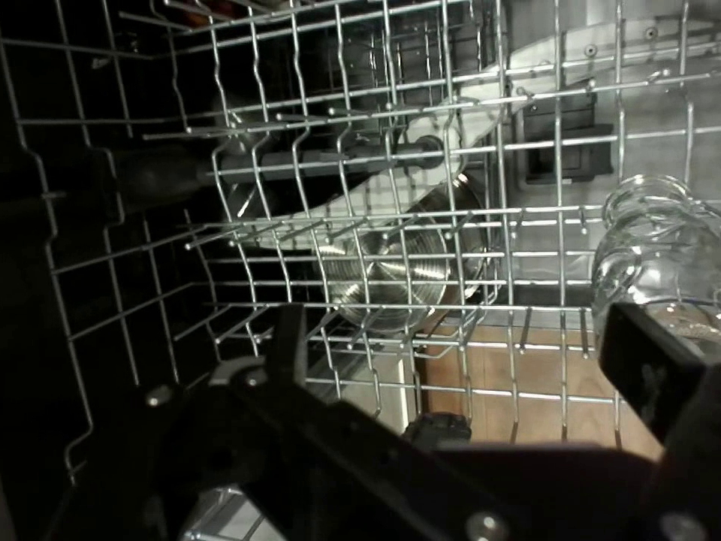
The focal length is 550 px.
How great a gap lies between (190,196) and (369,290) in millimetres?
194

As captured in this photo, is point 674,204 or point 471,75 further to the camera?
point 471,75

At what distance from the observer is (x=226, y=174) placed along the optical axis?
49.9 cm

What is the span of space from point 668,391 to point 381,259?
14.44 inches

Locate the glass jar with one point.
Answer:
(671, 263)

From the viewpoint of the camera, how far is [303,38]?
1.569ft

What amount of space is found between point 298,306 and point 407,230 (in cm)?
32.5

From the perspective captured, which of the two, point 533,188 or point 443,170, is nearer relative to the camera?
point 443,170

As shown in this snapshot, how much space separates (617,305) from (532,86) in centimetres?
32.8

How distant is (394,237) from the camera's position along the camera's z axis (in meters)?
0.510

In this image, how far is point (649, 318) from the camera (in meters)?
0.147

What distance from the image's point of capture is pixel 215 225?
20.45 inches

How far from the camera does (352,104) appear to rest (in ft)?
1.565

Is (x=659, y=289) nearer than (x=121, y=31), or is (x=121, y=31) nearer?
(x=659, y=289)

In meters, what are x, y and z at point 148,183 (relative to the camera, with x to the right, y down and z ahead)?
(-0.186, -0.076, 0.480)

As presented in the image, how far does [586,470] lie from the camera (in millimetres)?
92

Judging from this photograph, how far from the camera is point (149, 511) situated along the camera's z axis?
81 mm

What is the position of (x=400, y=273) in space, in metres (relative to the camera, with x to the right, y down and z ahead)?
(0.038, 0.002, 0.519)
